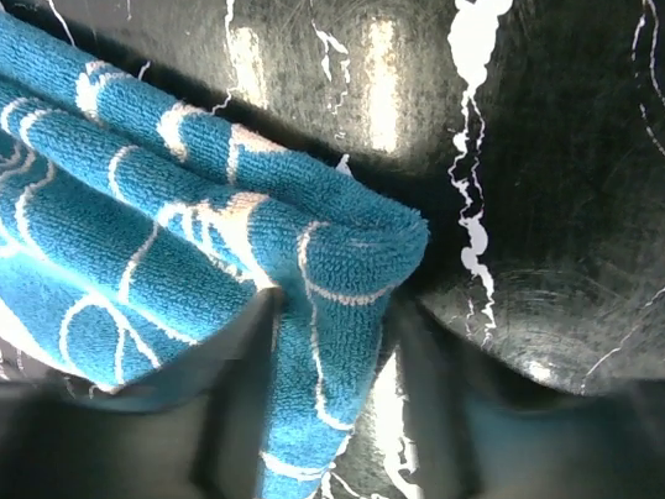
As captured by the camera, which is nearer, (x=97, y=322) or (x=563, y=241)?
(x=563, y=241)

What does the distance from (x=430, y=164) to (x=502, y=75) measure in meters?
0.029

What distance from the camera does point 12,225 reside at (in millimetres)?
161

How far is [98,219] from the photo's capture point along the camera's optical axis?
0.522ft

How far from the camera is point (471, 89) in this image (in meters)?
0.113

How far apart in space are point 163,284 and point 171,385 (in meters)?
0.085

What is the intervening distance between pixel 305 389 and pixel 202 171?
0.072 meters

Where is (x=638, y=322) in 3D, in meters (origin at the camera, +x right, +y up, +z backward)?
(0.079, -0.019, -0.123)

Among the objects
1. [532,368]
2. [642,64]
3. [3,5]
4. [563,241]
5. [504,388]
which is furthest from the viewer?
[3,5]

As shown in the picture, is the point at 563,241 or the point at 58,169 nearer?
the point at 563,241

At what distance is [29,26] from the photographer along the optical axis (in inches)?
6.30

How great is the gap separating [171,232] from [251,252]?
1.62 inches

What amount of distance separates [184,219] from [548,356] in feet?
0.369

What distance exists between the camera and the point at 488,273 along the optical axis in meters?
0.136

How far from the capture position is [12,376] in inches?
14.43

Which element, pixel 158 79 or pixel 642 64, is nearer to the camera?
pixel 642 64

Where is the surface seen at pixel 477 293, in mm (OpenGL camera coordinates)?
(42, -13, -141)

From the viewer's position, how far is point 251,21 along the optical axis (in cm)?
13.1

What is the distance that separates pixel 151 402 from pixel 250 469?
3.7 cm

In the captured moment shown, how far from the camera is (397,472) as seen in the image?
20.3 centimetres

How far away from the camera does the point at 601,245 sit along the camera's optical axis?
117 millimetres

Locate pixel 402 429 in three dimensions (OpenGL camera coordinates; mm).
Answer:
(27, -69, -188)

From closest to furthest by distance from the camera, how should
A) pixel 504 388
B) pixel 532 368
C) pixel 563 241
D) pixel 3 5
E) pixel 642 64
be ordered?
1. pixel 504 388
2. pixel 642 64
3. pixel 563 241
4. pixel 532 368
5. pixel 3 5
